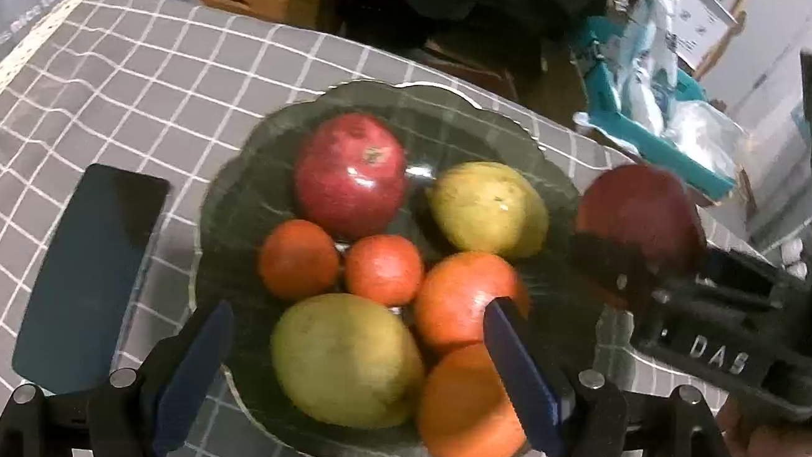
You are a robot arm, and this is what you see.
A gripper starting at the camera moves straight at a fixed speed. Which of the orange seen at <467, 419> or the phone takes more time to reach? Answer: The phone
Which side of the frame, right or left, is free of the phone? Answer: Right
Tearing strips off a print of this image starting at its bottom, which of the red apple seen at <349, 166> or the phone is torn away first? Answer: The phone
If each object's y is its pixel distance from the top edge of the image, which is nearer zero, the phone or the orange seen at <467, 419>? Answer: The phone
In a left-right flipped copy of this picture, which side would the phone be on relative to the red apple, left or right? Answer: Right
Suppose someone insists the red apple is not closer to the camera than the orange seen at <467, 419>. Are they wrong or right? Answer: Right
